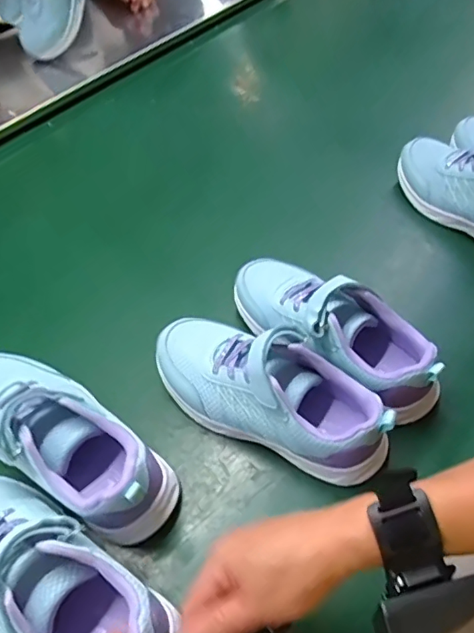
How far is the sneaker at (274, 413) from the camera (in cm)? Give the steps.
Edges: (157, 338), (388, 442)
True span across the line of sight ~ 22.9 cm
Span in pixels = sqrt((388 - 157)**2 + (442 - 338)**2) = 253 px
Focal length ~ 520 px
Depth = focal length * true span / span in pixels = 520 * 22.9 / 253 = 47.1 cm
